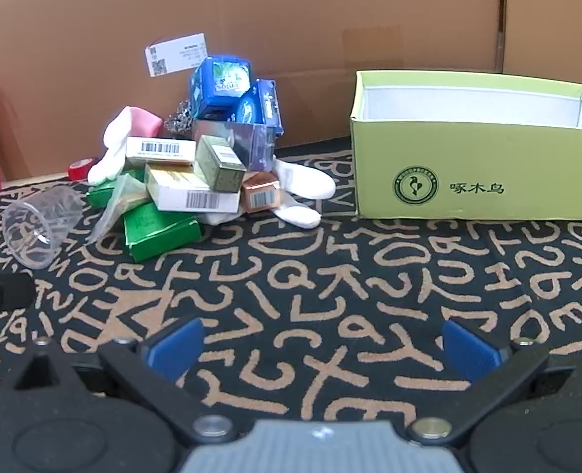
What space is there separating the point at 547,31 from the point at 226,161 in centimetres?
41.4

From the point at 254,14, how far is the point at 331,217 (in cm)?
25.4

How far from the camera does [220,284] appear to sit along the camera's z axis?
259 mm

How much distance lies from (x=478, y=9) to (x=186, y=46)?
0.350 metres

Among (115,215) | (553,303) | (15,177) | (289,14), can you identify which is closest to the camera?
(553,303)

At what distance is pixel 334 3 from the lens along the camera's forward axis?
0.359 metres

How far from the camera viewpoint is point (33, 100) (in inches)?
17.33

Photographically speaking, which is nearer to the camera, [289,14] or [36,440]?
[36,440]

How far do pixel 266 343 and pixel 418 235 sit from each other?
0.476ft

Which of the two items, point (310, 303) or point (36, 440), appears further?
point (310, 303)

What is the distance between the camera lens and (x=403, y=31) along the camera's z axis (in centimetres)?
37.1

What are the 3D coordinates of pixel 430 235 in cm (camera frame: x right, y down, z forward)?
(10.7, -0.1, 27.7)

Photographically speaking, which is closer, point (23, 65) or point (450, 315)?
point (450, 315)

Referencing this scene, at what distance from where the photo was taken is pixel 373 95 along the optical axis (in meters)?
0.382

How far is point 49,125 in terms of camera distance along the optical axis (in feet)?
1.518

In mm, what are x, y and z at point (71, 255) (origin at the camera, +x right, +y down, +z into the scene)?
(-205, 18, 307)

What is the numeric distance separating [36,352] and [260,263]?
204mm

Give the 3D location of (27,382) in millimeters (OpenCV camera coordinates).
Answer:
(-62, 34, 67)

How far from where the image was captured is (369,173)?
27.7 cm

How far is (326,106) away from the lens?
432 millimetres

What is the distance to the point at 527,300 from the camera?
8.11 inches

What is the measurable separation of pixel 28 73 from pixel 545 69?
0.715 metres

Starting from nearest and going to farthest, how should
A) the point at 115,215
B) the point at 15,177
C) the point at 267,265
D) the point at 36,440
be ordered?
the point at 36,440 → the point at 267,265 → the point at 115,215 → the point at 15,177
